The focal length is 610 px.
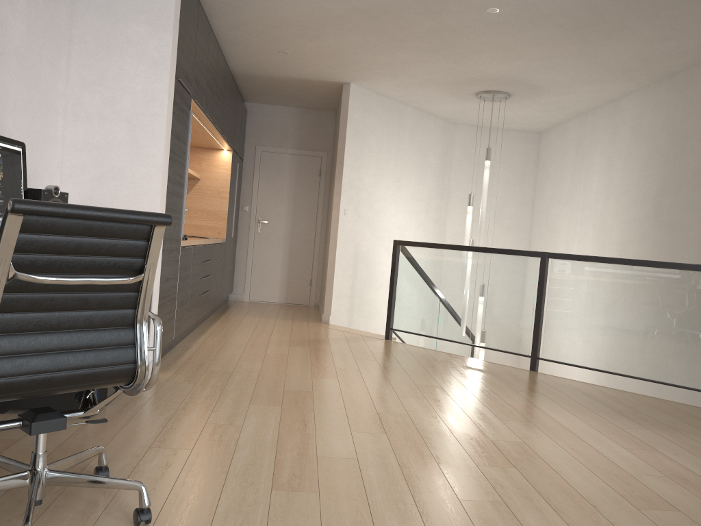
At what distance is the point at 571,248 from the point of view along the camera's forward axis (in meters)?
7.28

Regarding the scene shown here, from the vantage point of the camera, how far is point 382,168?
24.0ft

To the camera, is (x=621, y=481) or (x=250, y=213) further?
(x=250, y=213)

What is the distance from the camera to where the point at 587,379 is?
21.7 ft

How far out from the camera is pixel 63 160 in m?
3.67

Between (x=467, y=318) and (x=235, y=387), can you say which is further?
(x=467, y=318)

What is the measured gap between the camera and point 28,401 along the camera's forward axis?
2880mm

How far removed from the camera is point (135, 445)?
8.59 feet

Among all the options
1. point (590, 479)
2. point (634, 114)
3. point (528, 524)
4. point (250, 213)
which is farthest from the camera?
point (250, 213)

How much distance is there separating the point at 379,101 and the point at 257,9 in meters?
2.62

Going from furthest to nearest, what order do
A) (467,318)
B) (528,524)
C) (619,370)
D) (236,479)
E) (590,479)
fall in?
(467,318) > (619,370) > (590,479) > (236,479) > (528,524)

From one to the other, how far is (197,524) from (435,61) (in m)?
4.82

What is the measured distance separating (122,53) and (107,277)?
7.74 ft

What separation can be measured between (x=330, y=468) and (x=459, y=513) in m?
0.59

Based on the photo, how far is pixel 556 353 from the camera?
16.3 feet

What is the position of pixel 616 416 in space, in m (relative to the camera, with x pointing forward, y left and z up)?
(3.81, -1.67, -0.96)

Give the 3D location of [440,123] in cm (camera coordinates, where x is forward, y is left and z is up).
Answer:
(818, -121, 188)

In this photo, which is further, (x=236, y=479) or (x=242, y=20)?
(x=242, y=20)

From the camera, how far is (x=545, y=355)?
5038 millimetres

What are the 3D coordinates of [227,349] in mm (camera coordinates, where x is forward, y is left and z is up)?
(4880, 988, -696)

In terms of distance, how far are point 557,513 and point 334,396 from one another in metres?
1.68

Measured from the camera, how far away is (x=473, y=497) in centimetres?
237

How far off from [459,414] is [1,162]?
2697mm
